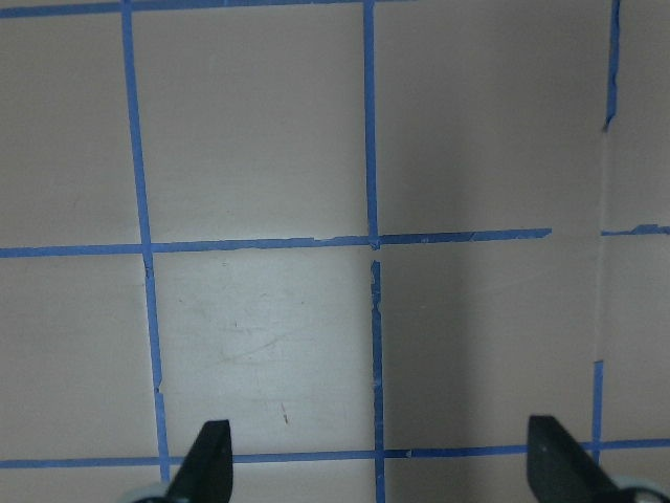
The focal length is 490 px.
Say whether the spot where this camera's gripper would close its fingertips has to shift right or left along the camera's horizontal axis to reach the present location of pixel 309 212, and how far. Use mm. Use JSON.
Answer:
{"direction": "left", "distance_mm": 42}

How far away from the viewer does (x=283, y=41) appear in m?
0.484

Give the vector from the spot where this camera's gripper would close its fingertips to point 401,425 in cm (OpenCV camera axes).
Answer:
(5.8, 13.3, 37.7)

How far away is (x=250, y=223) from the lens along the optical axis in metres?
0.509

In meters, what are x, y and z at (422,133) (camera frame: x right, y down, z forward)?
(0.086, -0.122, 0.496)

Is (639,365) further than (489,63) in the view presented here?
Yes

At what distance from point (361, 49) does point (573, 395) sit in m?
0.431

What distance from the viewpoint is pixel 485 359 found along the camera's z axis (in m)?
0.527

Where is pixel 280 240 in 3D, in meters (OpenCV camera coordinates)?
(-0.061, -0.014, 0.511)

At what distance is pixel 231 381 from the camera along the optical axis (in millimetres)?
532

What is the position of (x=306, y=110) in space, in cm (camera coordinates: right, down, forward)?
(-3.2, -14.5, 49.3)

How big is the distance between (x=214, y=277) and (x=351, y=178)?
0.586 ft

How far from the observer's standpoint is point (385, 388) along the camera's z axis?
53.2 cm

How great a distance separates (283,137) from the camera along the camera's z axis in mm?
497

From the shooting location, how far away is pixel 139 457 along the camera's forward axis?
544mm

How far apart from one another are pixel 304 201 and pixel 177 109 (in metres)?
0.158

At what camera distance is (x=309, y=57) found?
0.486 metres

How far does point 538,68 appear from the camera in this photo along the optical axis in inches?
19.16

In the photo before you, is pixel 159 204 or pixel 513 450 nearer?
pixel 159 204

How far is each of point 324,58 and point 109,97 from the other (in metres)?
0.222

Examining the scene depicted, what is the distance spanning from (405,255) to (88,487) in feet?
1.456

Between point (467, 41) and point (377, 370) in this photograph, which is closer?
point (467, 41)

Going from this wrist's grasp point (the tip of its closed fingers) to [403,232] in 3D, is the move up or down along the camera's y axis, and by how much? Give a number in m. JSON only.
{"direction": "up", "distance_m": 0.080}

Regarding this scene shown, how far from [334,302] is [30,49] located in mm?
401

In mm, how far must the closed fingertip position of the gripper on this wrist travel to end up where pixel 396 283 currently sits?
360
